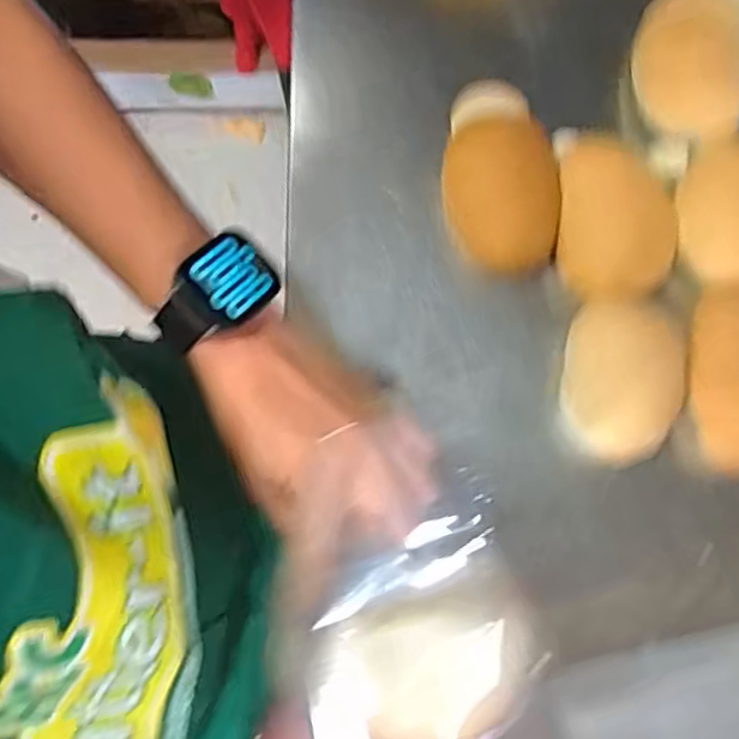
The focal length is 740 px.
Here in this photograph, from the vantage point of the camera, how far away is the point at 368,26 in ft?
2.49

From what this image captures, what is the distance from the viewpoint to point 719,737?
1.679ft

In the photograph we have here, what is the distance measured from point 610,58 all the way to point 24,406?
0.81 m

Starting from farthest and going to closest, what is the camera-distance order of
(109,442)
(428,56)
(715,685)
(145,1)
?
(145,1), (428,56), (715,685), (109,442)

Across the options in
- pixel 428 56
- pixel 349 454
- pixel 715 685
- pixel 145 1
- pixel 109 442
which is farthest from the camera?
pixel 145 1

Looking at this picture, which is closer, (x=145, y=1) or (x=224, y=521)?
(x=224, y=521)

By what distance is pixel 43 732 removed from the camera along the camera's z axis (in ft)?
0.79

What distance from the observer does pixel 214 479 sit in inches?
18.73

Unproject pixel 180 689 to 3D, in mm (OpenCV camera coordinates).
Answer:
(-68, 114, 271)

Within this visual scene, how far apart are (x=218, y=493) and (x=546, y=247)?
31.0 centimetres

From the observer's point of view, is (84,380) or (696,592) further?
(696,592)

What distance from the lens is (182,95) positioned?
1.26 meters

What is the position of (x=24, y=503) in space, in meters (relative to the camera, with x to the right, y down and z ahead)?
(-0.098, 0.038, 0.214)

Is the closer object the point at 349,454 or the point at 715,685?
the point at 349,454

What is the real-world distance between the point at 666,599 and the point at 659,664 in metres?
0.05

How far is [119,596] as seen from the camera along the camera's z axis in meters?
0.24

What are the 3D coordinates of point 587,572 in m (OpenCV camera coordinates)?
(0.166, 0.154, 0.569)

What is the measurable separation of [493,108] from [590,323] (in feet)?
0.61

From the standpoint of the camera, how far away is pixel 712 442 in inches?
21.39

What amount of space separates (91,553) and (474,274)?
1.372ft

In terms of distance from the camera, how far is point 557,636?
1.788ft

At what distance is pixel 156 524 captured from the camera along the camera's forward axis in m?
0.26

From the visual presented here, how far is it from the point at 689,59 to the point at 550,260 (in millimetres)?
200
